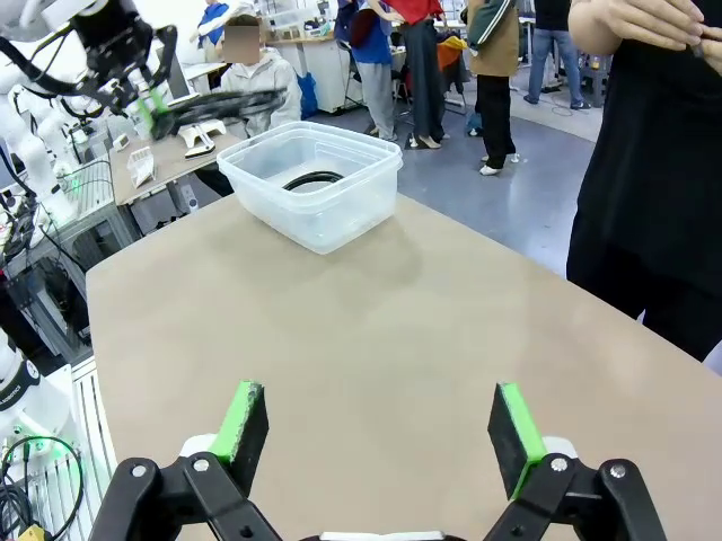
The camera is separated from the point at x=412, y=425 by 15.3 in.
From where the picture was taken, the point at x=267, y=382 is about 17.9 in away.
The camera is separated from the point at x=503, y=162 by 107.6 in.
